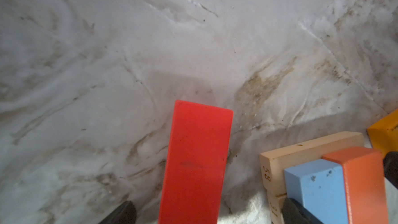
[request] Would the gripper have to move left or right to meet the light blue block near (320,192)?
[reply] right
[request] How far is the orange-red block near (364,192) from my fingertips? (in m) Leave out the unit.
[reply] 0.094
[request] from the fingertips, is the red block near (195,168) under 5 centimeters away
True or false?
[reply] True
